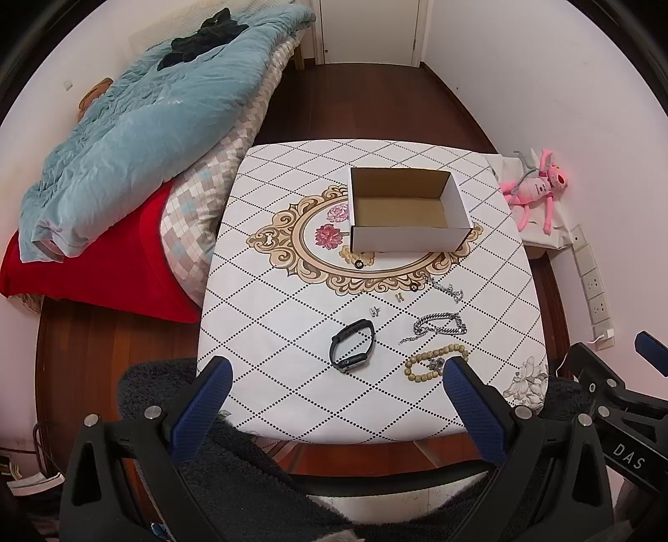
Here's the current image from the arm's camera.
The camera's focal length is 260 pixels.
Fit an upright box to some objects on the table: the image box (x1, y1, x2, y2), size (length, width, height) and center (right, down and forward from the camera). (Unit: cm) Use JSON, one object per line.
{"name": "black fitness tracker", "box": [329, 319, 375, 371], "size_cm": [7.0, 5.3, 3.2], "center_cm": [2.6, 9.4, 31.7]}
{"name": "white cardboard box", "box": [348, 167, 473, 253], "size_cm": [18.6, 13.3, 6.7], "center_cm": [11.8, -9.7, 38.3]}

